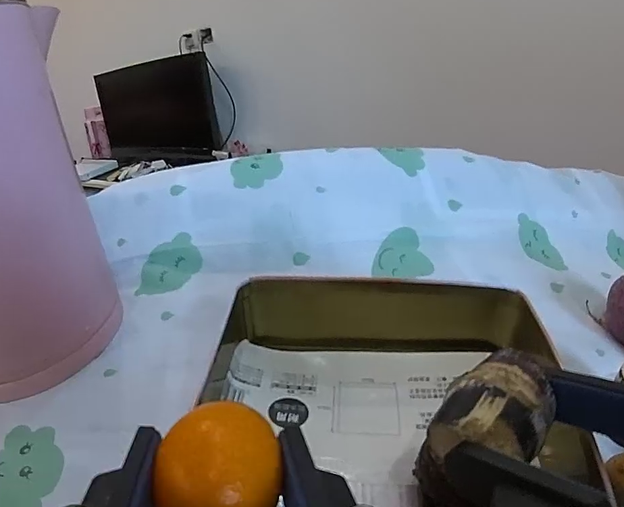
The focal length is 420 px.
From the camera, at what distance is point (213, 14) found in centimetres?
150.9

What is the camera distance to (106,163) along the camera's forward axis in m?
1.945

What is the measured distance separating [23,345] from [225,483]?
6.49 inches

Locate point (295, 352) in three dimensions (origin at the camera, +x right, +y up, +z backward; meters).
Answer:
(-0.008, -0.053, -0.217)

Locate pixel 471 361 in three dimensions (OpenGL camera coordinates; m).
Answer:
(0.089, -0.054, -0.209)

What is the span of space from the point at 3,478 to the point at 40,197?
0.474 ft

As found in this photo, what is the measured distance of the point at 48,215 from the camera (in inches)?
7.29

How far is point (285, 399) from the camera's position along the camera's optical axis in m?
0.188

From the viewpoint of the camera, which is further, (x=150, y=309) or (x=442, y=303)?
(x=150, y=309)

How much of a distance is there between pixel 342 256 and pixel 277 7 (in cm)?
142.7

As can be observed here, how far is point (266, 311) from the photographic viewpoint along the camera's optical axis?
0.213 m

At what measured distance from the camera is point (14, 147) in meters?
0.161

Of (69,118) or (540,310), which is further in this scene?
(69,118)

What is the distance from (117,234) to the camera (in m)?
0.307

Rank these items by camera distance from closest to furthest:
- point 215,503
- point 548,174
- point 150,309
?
1. point 215,503
2. point 150,309
3. point 548,174

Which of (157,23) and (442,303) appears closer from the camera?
(442,303)

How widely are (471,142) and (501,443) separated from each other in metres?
1.332

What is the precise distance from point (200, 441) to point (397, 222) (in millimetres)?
274

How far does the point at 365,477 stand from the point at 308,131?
1.520 metres

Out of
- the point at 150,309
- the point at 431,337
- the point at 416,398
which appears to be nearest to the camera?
the point at 416,398

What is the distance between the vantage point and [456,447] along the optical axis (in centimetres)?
10.5

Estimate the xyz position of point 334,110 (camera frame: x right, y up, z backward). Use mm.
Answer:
(101, 528, -1469)

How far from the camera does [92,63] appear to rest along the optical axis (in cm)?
196.7
